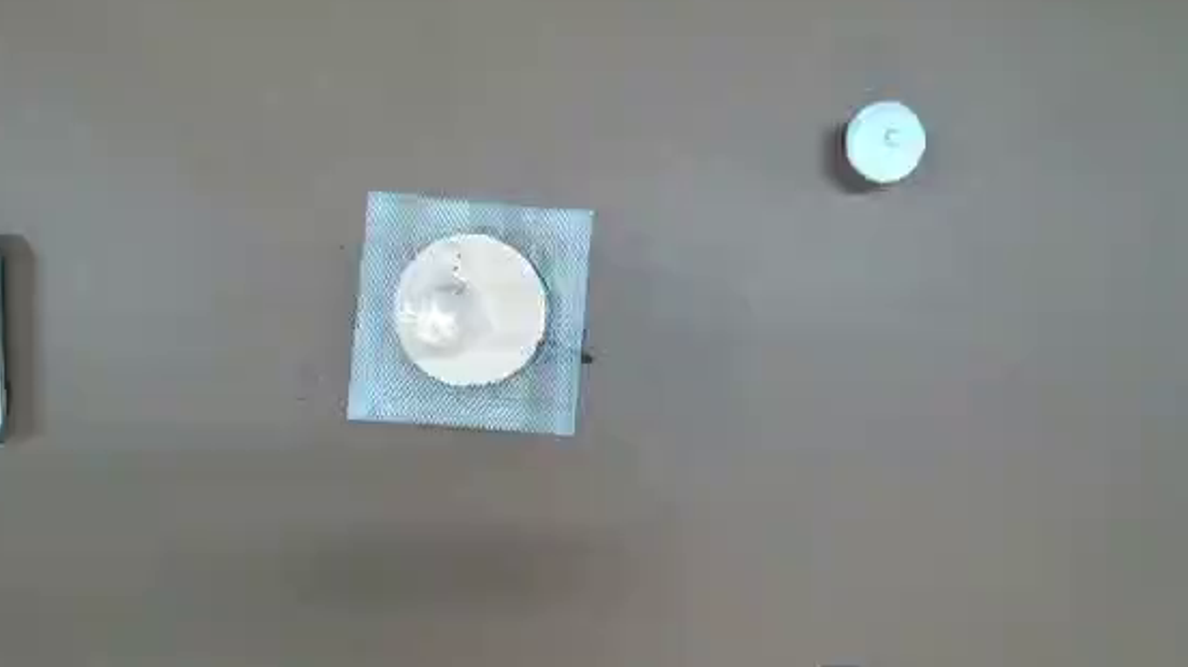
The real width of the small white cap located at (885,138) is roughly 5.2 centimeters.
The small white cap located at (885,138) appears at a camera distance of 55.1 centimeters.
